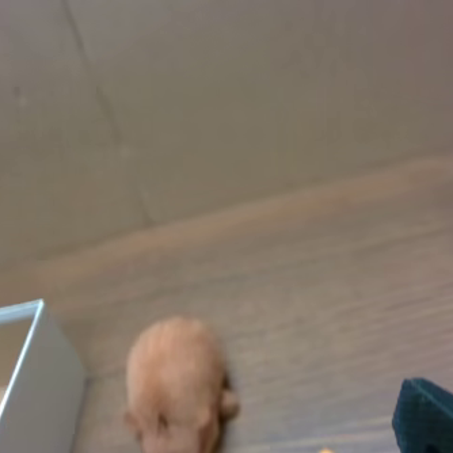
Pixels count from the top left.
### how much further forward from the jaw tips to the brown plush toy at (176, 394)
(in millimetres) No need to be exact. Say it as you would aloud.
one hundred sixty-six millimetres

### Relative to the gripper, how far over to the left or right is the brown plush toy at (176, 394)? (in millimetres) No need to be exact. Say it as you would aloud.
left by three millimetres

